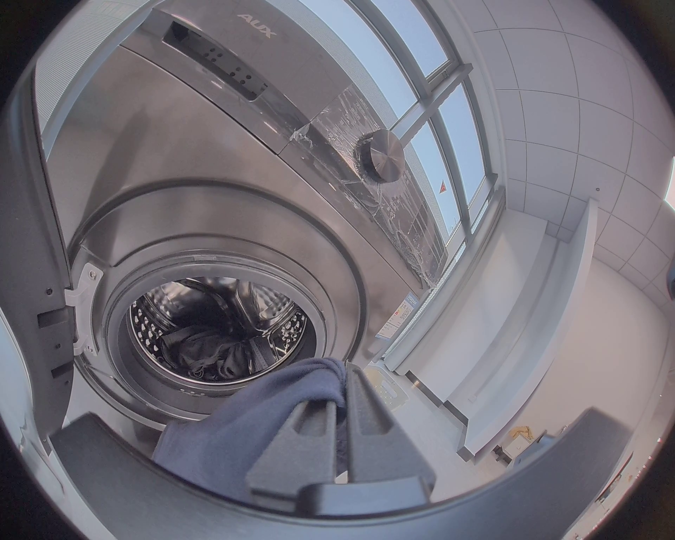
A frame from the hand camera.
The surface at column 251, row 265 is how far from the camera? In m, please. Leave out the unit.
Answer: 0.175
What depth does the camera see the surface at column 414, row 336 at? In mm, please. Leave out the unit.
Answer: 1908
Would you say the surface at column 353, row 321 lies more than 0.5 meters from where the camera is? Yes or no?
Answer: no
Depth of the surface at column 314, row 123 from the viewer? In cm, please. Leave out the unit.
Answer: 13.2
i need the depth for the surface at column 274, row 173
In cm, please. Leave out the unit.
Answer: 14.4
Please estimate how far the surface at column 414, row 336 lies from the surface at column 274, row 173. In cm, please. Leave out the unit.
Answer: 216.9
